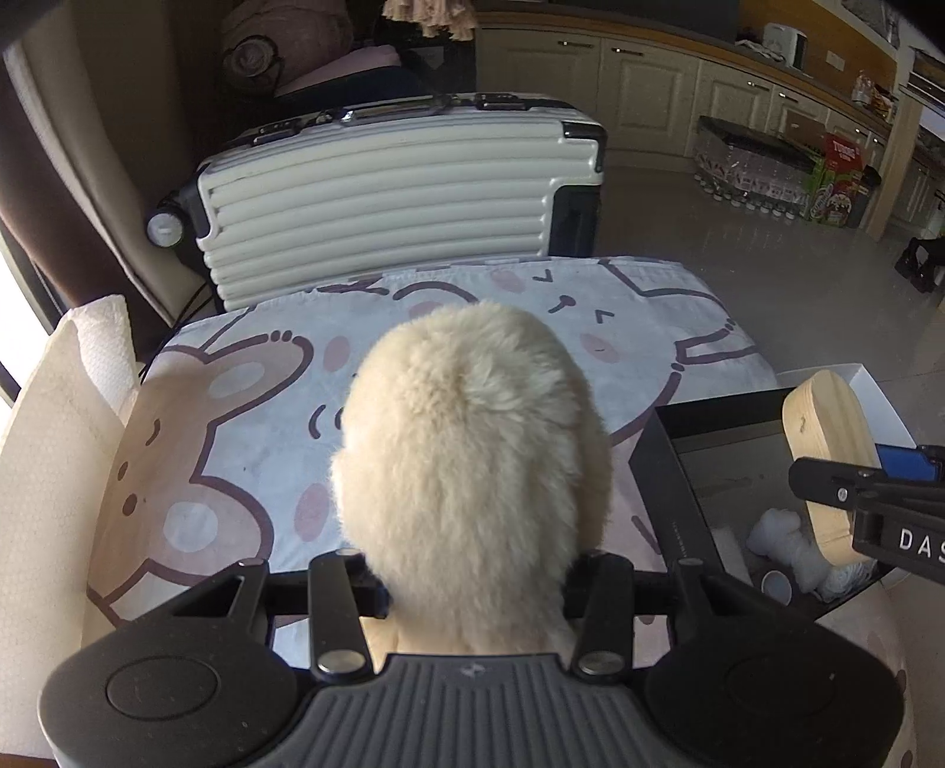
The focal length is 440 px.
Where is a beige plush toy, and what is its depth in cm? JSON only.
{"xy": [471, 473], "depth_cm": 9.8}
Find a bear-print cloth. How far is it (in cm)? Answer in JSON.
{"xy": [234, 428], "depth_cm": 37.8}
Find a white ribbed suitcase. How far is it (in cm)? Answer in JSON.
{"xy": [310, 198], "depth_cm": 40.3}
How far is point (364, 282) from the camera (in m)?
0.481
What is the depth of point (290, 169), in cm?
37.0
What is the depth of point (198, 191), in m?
0.355
